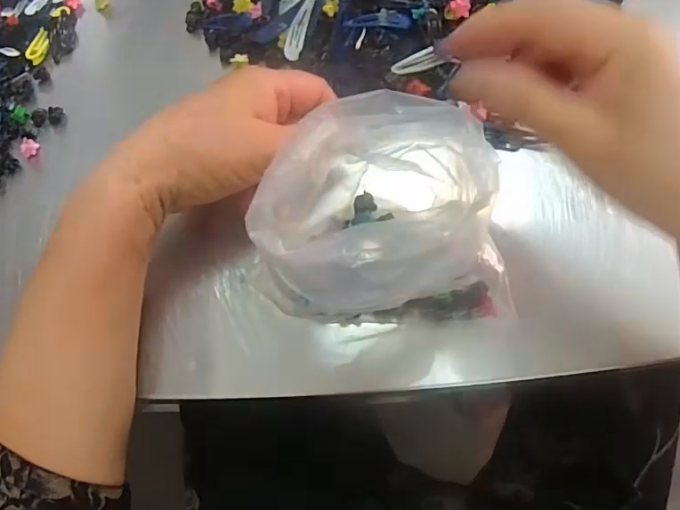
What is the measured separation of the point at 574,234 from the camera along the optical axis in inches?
14.42

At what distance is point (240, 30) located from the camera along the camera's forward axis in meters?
0.368

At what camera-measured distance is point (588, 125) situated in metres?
0.178

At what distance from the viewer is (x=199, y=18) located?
0.384m

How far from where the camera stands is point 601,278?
0.360 m

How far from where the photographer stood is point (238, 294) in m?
0.320

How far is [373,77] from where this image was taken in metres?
0.341
